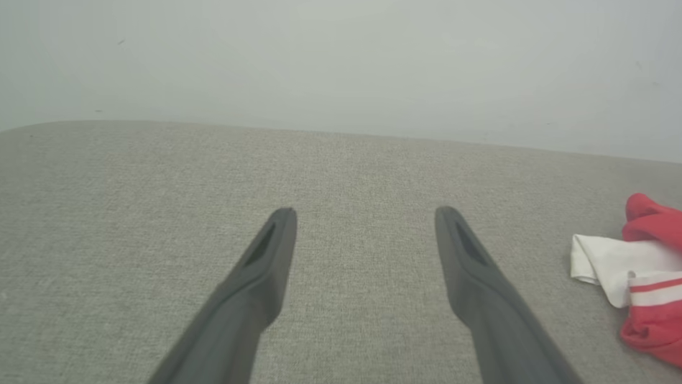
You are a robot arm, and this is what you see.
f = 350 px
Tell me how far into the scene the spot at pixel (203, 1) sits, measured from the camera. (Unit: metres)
The spot at pixel (203, 1) sits about 0.497 metres away.
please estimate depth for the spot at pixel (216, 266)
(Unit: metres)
The spot at pixel (216, 266) sits about 0.230 metres away.
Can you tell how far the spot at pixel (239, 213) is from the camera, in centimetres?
Close to 27.5 centimetres.
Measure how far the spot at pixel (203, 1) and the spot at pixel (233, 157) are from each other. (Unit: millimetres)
approx 279 millimetres
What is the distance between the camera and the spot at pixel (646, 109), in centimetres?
The depth is 55.9 centimetres.
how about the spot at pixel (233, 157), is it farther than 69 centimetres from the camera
no
